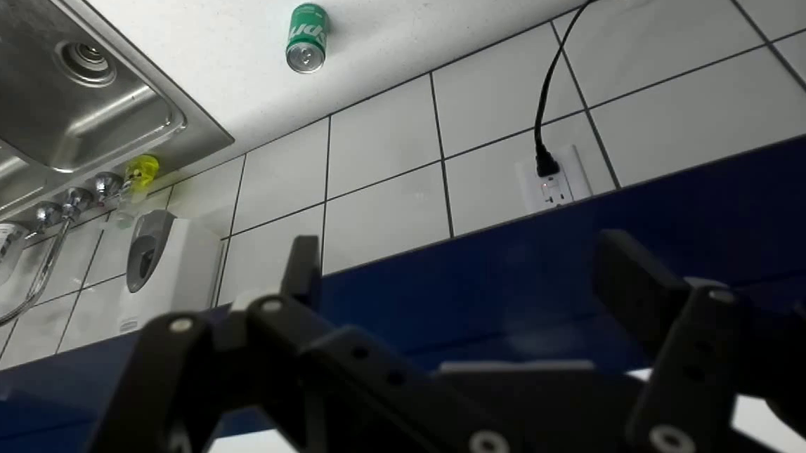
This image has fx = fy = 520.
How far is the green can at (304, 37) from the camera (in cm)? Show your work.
True span ~ 5.3 cm
Opposite edges: (288, 36), (326, 40)
Span in pixels = sqrt((326 - 288)**2 + (40 - 36)**2) = 38 px
Depth = focal length * true span / span in pixels = 520 * 5.3 / 38 = 72.5 cm
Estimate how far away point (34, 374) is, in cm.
34.3
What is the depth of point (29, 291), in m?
1.098
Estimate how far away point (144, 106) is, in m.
0.993
